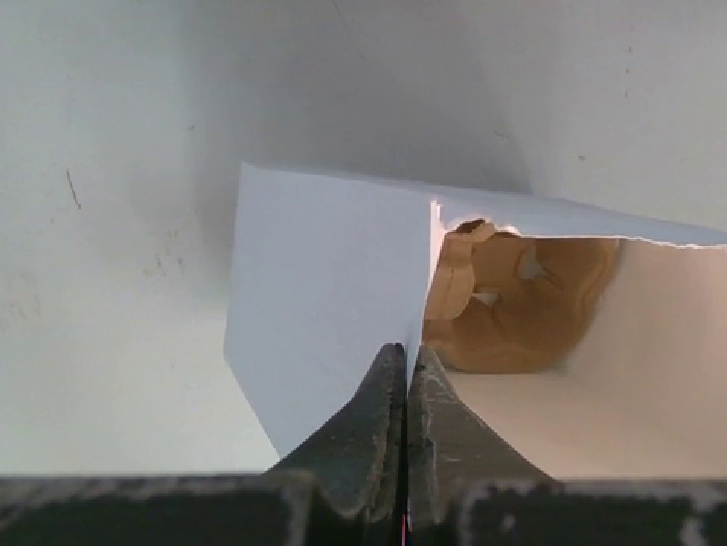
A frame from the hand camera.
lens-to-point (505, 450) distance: 3.4 in.
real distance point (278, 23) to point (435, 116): 4.8 in.
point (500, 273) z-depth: 16.1 in.
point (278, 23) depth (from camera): 17.4 in.
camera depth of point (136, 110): 17.2 in.
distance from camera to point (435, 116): 17.5 in.
